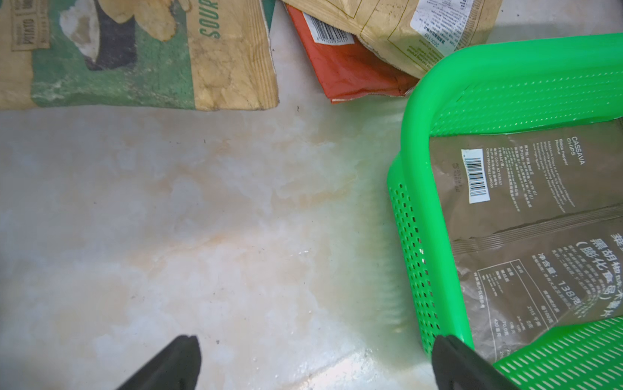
**Which lies at a shorter distance from the camera: pixel x=523, y=46 or pixel x=37, y=68? Tell me briefly.**
Comparing pixel x=523, y=46 with pixel x=37, y=68, the nearer to the camera is pixel x=37, y=68.

**Any idea how far pixel x=523, y=46 is from pixel x=440, y=301, in inches? Tell me briefly.**
Measured in 3D, the distance from pixel x=523, y=46 to pixel x=440, y=301 is 6.4 in.

**Of the two, pixel x=231, y=293 and pixel x=409, y=43, which one is farther back? Tell me briefly.**
Of pixel x=231, y=293 and pixel x=409, y=43, the one farther from the camera is pixel x=409, y=43.

**Depth-wise, pixel x=440, y=301 or pixel x=35, y=212: which comes first? Tell me briefly.**
Comparing pixel x=440, y=301 and pixel x=35, y=212, the smaller distance from the camera belongs to pixel x=440, y=301.

